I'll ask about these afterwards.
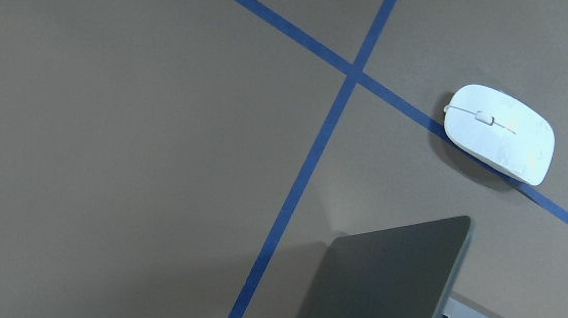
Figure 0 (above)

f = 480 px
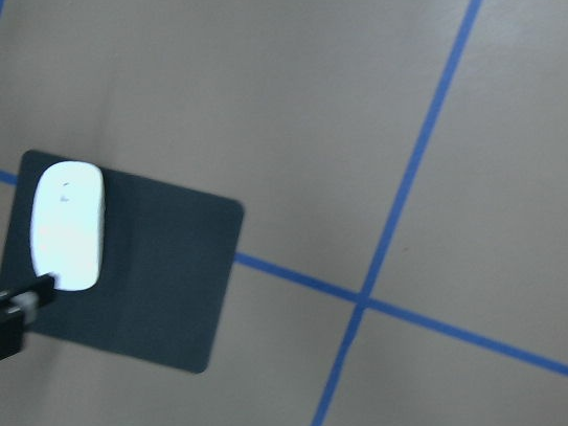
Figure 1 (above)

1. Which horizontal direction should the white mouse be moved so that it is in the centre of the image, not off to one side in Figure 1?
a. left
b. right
b
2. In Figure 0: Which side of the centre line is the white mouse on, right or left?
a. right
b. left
a
